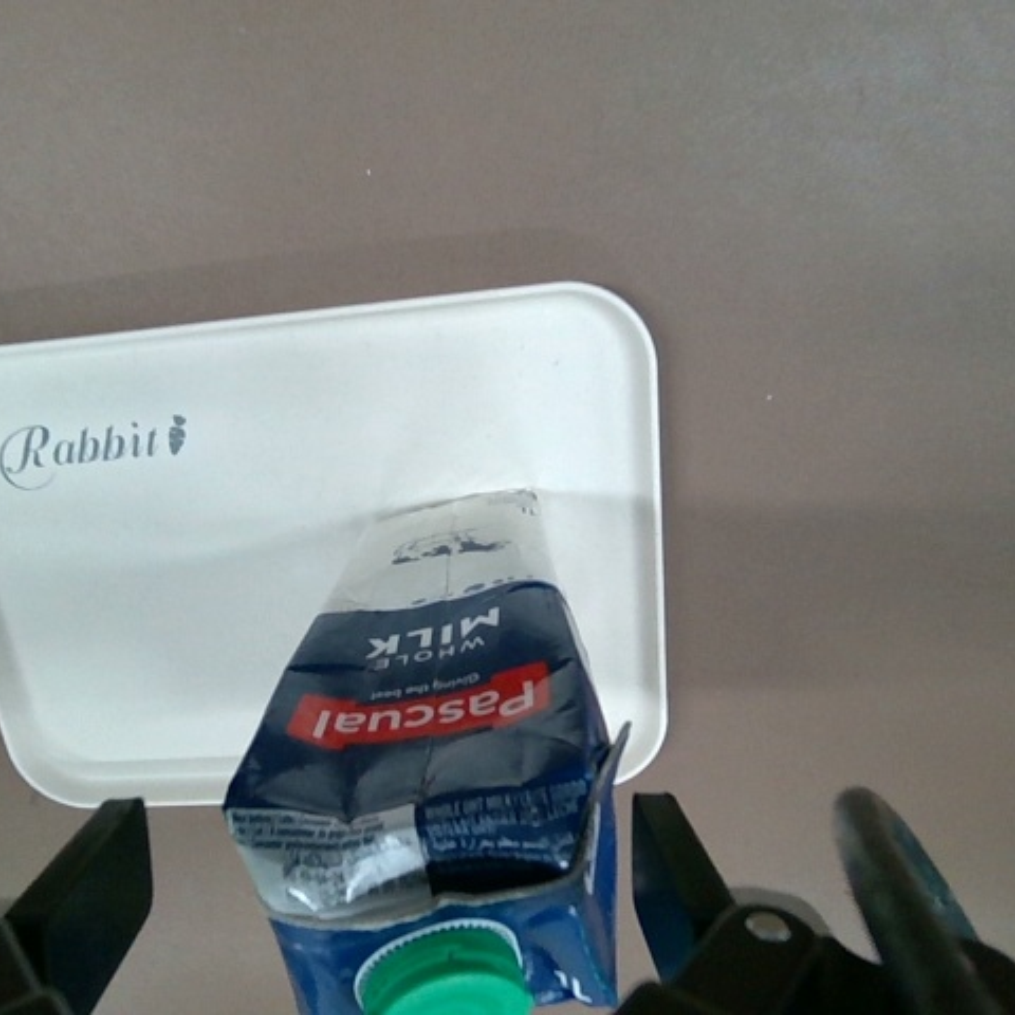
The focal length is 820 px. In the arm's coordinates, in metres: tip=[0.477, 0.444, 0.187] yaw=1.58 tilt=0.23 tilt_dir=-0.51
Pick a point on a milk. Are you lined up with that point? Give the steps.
Milk: pixel (430, 749)
Where the gripper would land: (391, 808)
Error right in the image ≈ 0.008 m
Error up in the image ≈ 0.013 m
Image right, in the arm's axes = (cos(yaw), sin(yaw)) = (cos(1.58), sin(1.58)) = (-0.009, 1.000)
Image up, in the arm's axes = (-sin(yaw), cos(yaw)) = (-1.000, -0.009)
Move = error right × image right + error up × image up = 0.008 × (-0.009, 1.000) + 0.013 × (-1.000, -0.009) = (-0.013, 0.008) m
New position = tip + move = (0.477, 0.444) + (-0.013, 0.008) = (0.464, 0.452) m
Length of the move = √((-0.013)² + 0.008²) = 0.015 m
Lined up (within 0.02 m)? 0.015 < 0.02, so yes
